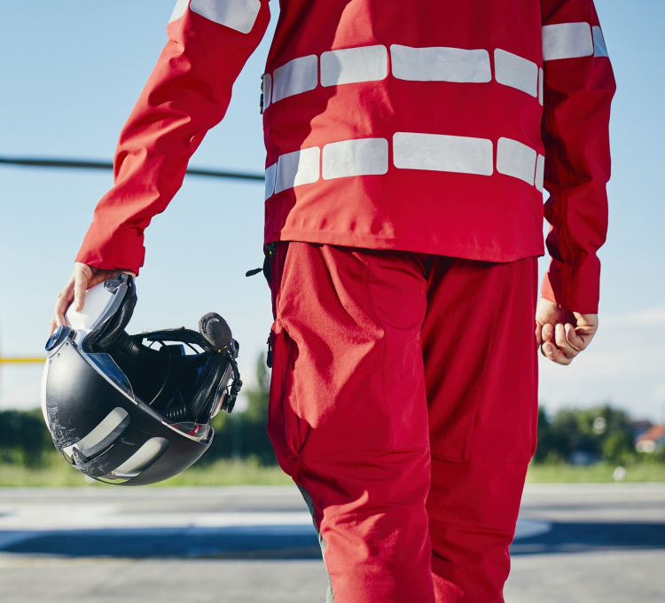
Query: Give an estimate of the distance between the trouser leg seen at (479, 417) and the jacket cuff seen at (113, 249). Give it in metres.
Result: 0.69
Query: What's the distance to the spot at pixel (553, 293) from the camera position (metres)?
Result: 2.08
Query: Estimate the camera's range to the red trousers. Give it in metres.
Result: 1.62
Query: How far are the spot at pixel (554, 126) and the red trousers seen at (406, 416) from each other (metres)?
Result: 0.73
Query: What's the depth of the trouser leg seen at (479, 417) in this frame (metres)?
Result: 1.75
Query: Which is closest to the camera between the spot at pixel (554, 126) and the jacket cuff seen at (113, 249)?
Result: jacket cuff seen at (113, 249)
